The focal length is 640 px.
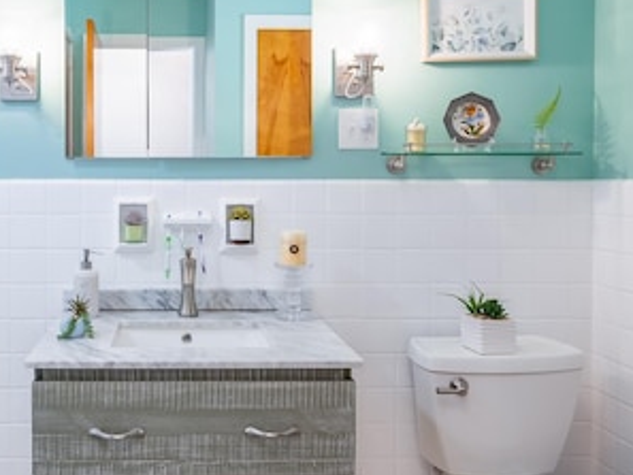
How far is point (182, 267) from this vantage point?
1965 millimetres

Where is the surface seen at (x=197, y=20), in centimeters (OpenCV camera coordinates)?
(-38, -69, 193)

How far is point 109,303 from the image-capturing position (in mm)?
1937

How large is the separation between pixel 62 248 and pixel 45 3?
2.56 ft

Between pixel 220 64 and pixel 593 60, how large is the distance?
1.19 metres

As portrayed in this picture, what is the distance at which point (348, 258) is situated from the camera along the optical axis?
211 cm

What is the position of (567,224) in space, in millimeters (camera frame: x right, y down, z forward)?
(768, -51, 2247)

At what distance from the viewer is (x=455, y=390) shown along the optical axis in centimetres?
195

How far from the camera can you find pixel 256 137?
6.58 ft

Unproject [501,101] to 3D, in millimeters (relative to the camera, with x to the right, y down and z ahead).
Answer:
(567, -442, 2176)

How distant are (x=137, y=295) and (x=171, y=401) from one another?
57 centimetres

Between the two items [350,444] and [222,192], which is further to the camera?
[222,192]

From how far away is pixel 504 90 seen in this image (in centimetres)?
217

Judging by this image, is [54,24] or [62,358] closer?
[62,358]

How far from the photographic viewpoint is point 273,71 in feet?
6.54

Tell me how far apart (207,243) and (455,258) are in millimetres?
787

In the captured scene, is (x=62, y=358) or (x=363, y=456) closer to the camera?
(x=62, y=358)

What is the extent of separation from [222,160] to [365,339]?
726 mm

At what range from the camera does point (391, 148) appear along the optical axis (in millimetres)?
2126

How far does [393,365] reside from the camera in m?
2.15

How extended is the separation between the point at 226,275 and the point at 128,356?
60 cm
